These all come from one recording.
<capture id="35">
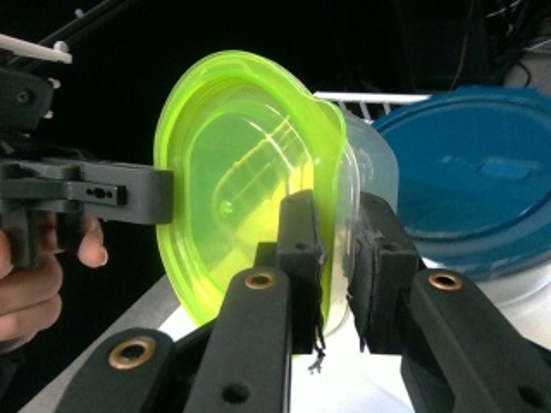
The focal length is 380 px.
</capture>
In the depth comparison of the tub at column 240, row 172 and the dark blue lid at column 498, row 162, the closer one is the tub.
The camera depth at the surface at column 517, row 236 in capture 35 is 15.9 cm.
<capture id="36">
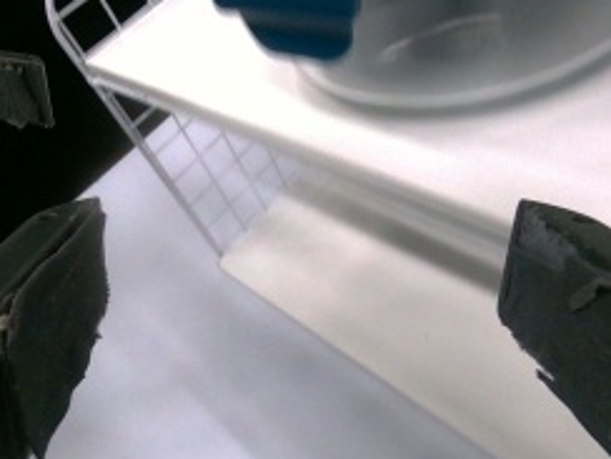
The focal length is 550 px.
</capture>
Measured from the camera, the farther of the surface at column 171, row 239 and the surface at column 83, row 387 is the surface at column 171, row 239.
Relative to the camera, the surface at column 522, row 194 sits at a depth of 14.4 cm.
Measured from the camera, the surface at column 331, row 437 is 32.3 cm away.
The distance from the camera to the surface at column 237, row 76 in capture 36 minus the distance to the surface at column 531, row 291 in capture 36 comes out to 13.3 cm.
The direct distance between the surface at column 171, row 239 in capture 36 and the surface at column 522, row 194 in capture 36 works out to 37.1 cm.
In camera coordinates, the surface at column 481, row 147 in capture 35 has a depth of 20.5 cm.
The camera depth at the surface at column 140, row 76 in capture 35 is 108.1 cm.
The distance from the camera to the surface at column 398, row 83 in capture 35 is 153.1 cm.
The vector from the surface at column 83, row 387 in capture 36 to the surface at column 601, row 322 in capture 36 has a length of 39.7 cm.
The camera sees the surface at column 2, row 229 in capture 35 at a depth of 18.2 cm.
